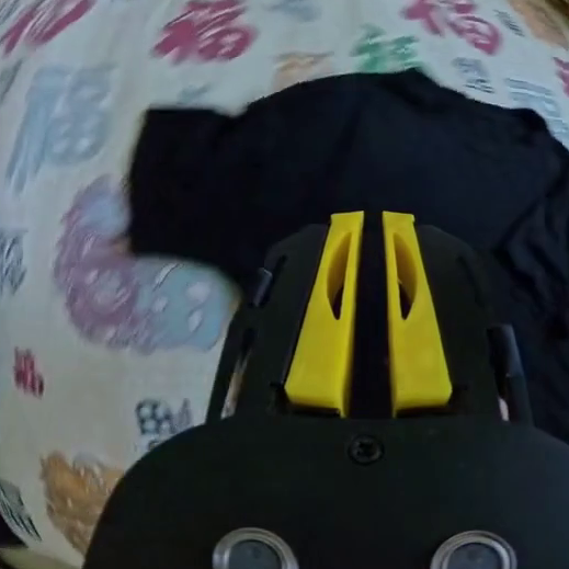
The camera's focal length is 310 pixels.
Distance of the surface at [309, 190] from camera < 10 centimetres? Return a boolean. false
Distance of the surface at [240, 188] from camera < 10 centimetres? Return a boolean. false
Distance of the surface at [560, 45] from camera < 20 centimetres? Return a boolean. false
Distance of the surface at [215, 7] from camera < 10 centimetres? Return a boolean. false
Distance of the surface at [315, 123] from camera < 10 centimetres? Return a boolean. false
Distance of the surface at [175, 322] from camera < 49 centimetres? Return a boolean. true
